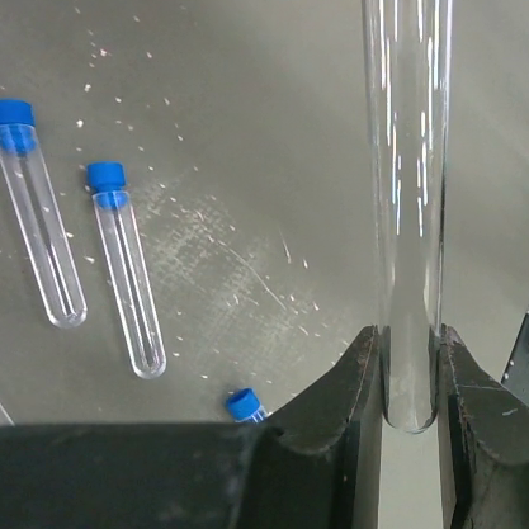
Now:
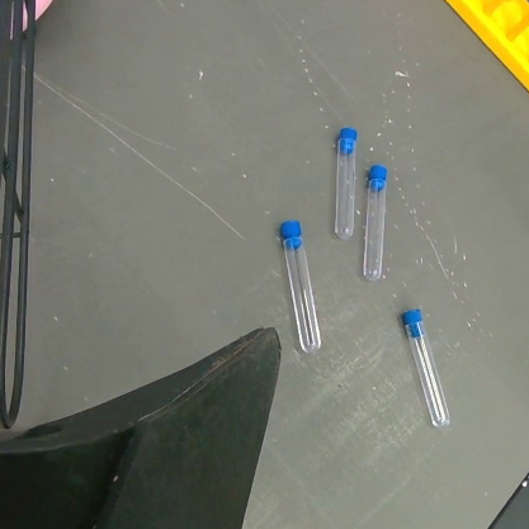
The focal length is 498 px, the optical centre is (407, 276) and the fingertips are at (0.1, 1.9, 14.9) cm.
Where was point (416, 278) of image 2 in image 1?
[234, 331]
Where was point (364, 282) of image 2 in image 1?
[143, 383]
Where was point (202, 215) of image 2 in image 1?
out of view
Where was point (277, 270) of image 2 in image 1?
out of view
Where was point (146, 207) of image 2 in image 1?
out of view
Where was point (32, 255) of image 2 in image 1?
out of view
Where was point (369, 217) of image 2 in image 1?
[113, 260]
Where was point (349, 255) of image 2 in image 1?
[98, 349]
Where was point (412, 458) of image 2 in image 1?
out of view
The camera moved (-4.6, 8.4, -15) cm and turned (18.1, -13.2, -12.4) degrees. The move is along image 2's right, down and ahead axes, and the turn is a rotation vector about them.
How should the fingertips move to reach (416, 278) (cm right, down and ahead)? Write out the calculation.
Match in image 1: (234, 331)
Lens distortion: small
Corrected for the turn = (234, 331) rotated by (-18.1, 13.2, 12.4) degrees = (322, 465)
Disparity in y = 465 - 278 = 187 px
Pixels from centre = 465 - 276 = 189 px
Depth = (focal length * move down - pixels from centre * move ahead) / disparity = (498 * 8.4 - 189 * (-15)) / 187 = (4183.2 - (-2835)) / 187 = 7018.2 / 187 = 37.5 cm
Right of the camera = (x - centre x) * depth / focal length = (416 - 407) * 37.5 / 498 = 0.7 cm
Down from the camera = (y - centre y) * depth / focal length = (278 - 276) * 37.5 / 498 = 0.2 cm
Offset = (right, down, depth) - fingertips = (0.7, 0.2, 37.5) - (0.1, 1.9, 14.9) = (0.6, -1.7, 22.6) cm
Between the fingers? no
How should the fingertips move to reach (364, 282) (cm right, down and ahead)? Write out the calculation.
Match in image 1: (143, 383)
Lens distortion: small
Corrected for the turn = (143, 383) rotated by (-18.1, 13.2, 12.4) degrees = (224, 494)
Disparity in y = 494 - 282 = 212 px
Pixels from centre = 494 - 276 = 218 px
Depth = (focal length * move down - pixels from centre * move ahead) / disparity = (498 * 8.4 - 218 * (-15)) / 212 = (4183.2 - (-3270)) / 212 = 7453.2 / 212 = 35.2 cm
Right of the camera = (x - centre x) * depth / focal length = (364 - 407) * 35.2 / 498 = -3.0 cm
Down from the camera = (y - centre y) * depth / focal length = (282 - 276) * 35.2 / 498 = 0.4 cm
Offset = (right, down, depth) - fingertips = (-3.0, 0.4, 35.2) - (0.1, 1.9, 14.9) = (-3.1, -1.5, 20.3) cm
Between the fingers? no
